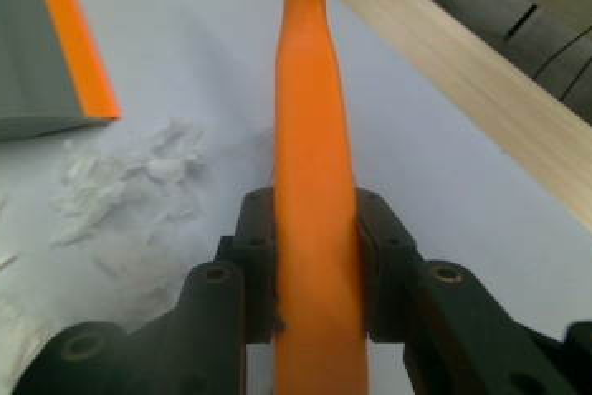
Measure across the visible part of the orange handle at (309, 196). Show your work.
Physical size ≈ 2.0 cm
Opposite edges: (275, 196), (354, 196)
Apparent size = 354 - 275 = 79 px
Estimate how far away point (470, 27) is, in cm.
142.1
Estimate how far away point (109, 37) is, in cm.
21.5
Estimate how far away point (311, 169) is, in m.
0.089
